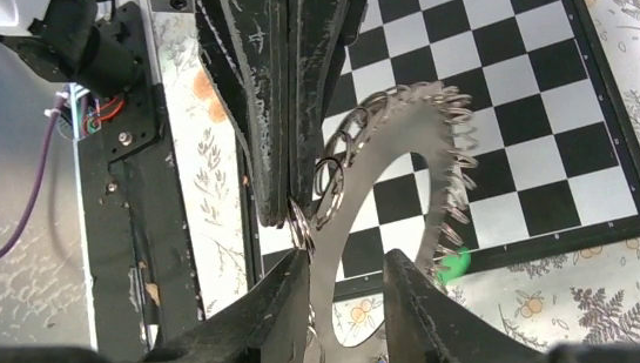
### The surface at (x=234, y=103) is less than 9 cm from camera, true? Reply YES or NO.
NO

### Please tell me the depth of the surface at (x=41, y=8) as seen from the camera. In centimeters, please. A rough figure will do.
45 cm

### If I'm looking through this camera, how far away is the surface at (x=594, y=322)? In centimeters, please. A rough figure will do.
33 cm

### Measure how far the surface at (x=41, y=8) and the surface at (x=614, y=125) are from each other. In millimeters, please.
473 mm

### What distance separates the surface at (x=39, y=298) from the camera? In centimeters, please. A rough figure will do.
55 cm

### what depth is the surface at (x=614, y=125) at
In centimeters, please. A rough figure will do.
35 cm

